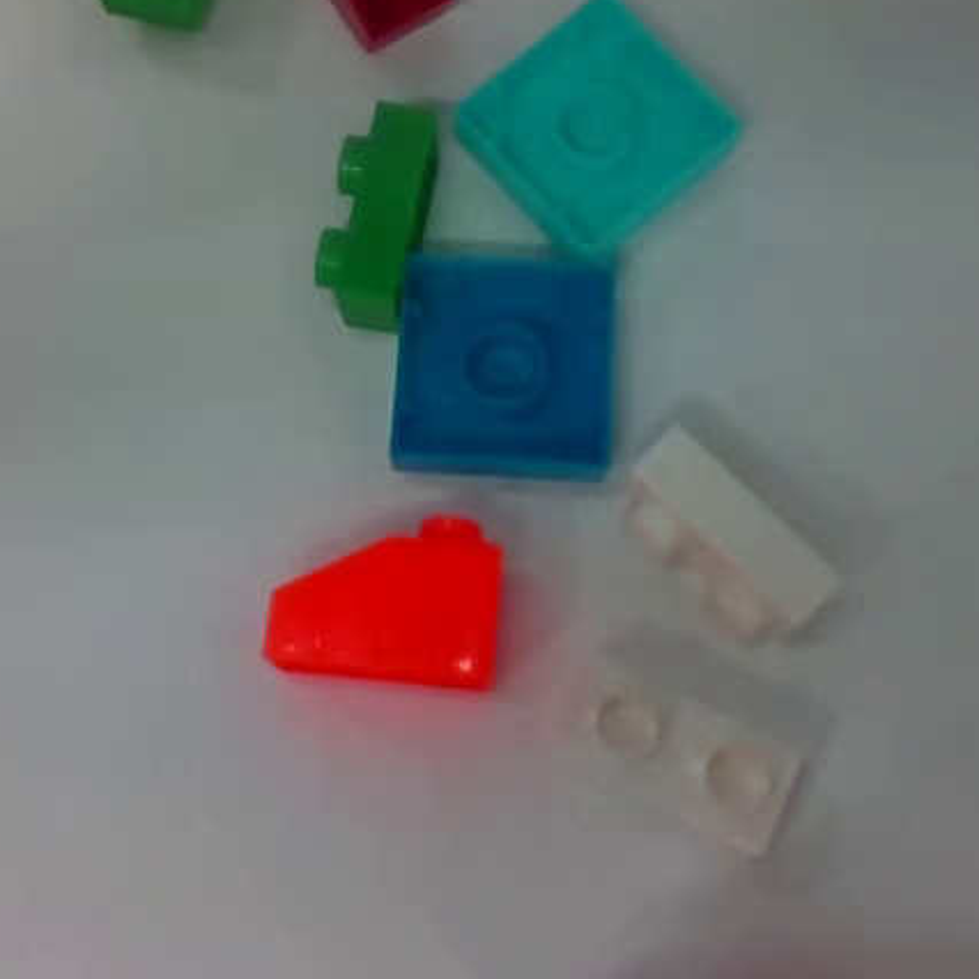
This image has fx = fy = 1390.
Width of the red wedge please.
2.0 cm.
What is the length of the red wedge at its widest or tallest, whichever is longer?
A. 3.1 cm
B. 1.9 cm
A
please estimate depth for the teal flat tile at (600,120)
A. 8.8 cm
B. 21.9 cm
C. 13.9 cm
B
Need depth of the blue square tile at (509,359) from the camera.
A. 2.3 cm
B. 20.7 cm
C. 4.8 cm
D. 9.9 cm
B
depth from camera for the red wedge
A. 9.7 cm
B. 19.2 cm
B
